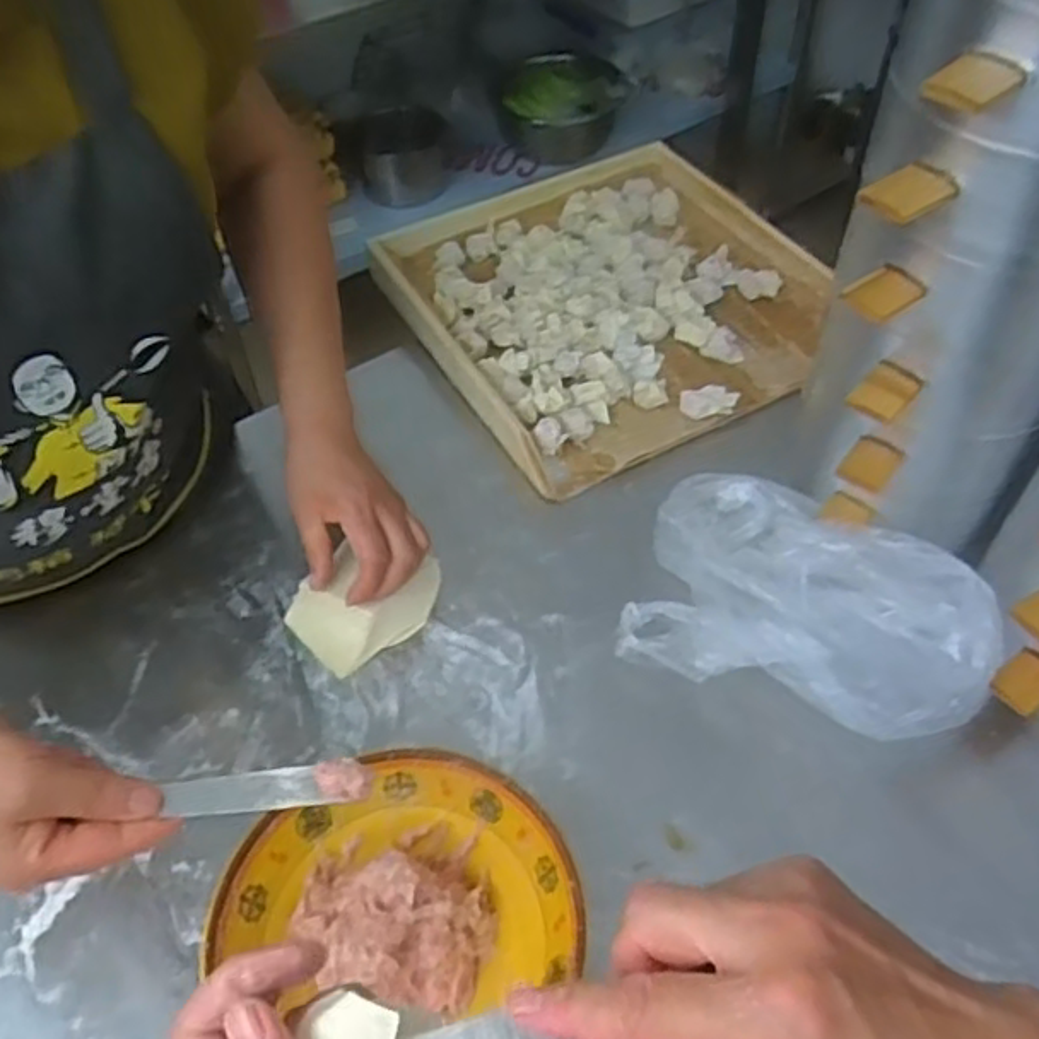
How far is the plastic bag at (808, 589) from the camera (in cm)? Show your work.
Endpoints: (653, 540), (1002, 661)
Physical size ≈ 26.5 cm
Size in the image = √((1002 - 653)² + (661 - 540)²) = 369 px
Focal length ≈ 950 px
Depth = focal length × physical size / size in the image = 950 × 26.5 / 369 = 68.2 cm
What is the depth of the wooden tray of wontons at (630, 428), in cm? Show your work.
Endpoints: (446, 379), (774, 227)
Physical size ≈ 36.3 cm
Size in the image = √((774 - 446)² + (379 - 227)²) = 362 px
Depth = focal length × physical size / size in the image = 950 × 36.3 / 362 = 95.3 cm
